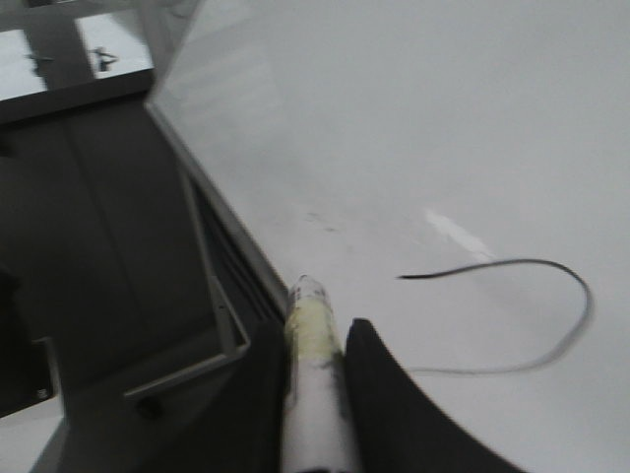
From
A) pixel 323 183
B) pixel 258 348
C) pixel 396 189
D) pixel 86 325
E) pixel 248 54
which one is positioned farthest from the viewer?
pixel 86 325

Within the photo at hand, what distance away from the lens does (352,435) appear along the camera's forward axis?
8.0 cm

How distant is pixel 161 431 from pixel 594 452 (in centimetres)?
124.8

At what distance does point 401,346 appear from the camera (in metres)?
0.368

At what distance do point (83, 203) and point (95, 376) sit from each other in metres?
0.571

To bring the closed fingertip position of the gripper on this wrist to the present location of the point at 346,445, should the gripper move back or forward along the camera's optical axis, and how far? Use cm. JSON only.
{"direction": "back", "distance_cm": 4.1}

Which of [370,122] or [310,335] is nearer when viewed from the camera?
[310,335]

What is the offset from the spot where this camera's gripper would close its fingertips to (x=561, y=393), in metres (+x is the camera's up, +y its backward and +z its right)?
(-0.066, -0.167, 0.141)

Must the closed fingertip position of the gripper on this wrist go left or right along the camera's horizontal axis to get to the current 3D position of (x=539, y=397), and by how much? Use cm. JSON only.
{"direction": "right", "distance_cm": 13.2}

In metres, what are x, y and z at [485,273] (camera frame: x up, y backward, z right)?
(-0.032, -0.333, 0.115)

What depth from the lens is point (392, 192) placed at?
0.409 m

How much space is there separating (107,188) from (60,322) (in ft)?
1.271

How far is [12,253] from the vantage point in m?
1.024

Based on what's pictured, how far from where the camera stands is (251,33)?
2.086 ft

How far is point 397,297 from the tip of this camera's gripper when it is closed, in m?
0.272

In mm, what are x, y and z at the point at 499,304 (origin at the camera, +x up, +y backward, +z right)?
(-52, -322, 120)

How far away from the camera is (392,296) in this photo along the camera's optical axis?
0.385m

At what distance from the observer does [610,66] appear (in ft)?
0.982

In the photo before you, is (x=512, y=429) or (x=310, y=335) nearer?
(x=310, y=335)

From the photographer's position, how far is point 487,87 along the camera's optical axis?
360mm

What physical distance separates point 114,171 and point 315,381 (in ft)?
3.452

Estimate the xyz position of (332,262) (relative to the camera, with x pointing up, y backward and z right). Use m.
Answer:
(-0.033, -0.441, 0.012)

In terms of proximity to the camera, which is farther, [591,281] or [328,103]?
[328,103]

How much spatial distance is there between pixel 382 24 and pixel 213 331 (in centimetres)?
120.3

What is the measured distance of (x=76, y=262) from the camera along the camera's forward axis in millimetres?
1108

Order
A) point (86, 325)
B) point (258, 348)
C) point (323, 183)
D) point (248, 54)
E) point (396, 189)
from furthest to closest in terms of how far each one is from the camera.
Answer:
point (86, 325) > point (248, 54) > point (323, 183) > point (396, 189) > point (258, 348)

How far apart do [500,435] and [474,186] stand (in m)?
0.166
